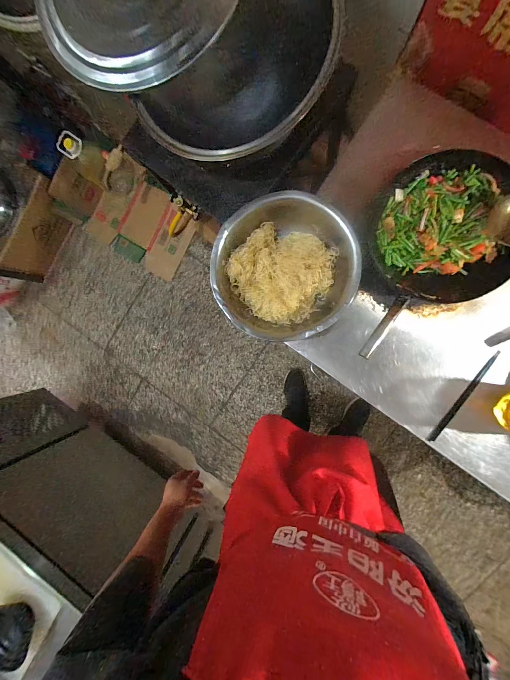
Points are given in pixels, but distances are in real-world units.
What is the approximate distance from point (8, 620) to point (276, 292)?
45.44 inches

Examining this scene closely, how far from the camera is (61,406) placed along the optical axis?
5.105 feet

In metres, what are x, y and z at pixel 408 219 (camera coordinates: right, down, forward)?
(0.336, -0.264, 0.612)

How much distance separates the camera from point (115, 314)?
5.381 feet

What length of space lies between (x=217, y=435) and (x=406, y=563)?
49.68 inches

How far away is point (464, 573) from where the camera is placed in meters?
1.40

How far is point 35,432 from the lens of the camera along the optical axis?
134.7cm

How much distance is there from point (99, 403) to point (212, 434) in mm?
712

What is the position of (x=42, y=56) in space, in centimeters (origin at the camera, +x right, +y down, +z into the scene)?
(-64.1, -85.3, 83.9)

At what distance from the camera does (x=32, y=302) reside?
169.1 centimetres

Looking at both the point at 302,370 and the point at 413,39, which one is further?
the point at 302,370

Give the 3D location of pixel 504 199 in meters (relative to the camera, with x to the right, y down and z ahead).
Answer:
(0.495, -0.279, 0.554)

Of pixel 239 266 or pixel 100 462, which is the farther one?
pixel 100 462

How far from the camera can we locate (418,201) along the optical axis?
0.62 meters

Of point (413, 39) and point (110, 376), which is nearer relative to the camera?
point (413, 39)

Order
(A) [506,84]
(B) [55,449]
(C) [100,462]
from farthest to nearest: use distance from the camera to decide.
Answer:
1. (C) [100,462]
2. (B) [55,449]
3. (A) [506,84]

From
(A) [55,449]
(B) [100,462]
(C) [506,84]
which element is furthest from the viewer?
(B) [100,462]

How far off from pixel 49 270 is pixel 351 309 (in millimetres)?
1753

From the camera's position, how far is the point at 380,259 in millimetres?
644

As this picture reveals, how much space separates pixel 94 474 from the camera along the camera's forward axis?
1327 millimetres

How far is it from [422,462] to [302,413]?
656mm

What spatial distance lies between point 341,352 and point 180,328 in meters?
1.08

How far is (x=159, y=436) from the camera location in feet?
5.34
